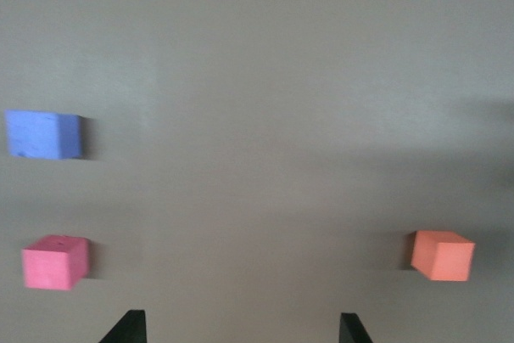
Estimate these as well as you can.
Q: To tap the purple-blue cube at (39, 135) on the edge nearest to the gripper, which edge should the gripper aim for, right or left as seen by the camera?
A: right
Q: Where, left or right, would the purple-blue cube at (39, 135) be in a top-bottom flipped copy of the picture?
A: left
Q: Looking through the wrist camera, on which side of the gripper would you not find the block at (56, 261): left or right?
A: right
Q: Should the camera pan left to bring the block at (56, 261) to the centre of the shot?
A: yes
